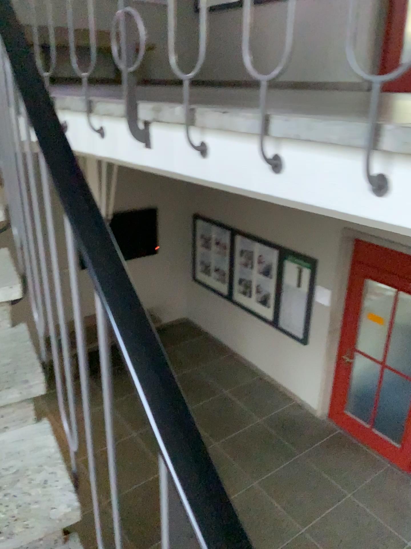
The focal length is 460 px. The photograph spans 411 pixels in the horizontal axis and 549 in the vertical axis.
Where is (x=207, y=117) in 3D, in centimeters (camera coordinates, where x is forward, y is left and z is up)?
(127, -1, 42)

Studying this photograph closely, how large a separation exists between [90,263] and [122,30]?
112cm

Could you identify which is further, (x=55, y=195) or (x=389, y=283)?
(x=389, y=283)

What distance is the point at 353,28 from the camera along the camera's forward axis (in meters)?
4.15

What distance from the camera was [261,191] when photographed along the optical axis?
124cm

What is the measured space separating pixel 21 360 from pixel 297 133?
98 centimetres

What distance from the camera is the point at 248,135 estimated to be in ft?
3.89

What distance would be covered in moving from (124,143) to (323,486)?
4468mm

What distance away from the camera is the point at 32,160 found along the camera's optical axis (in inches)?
45.2

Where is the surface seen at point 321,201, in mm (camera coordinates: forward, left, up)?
(1113, -284, 163)

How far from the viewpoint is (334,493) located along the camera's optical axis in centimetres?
475

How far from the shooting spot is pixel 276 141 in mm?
1137

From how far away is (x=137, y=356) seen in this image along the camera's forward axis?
52 centimetres

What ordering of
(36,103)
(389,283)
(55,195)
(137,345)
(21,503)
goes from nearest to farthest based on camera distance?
(137,345)
(55,195)
(36,103)
(21,503)
(389,283)

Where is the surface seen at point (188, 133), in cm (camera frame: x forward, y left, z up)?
(140, 5, 41)

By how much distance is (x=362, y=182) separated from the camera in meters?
1.00

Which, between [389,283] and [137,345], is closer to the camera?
[137,345]

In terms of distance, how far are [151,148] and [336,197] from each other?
2.47 ft

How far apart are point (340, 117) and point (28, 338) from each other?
3.54 feet

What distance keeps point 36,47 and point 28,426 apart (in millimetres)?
1464

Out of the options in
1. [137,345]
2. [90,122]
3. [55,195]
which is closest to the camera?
[137,345]

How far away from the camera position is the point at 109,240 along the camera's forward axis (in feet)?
2.06
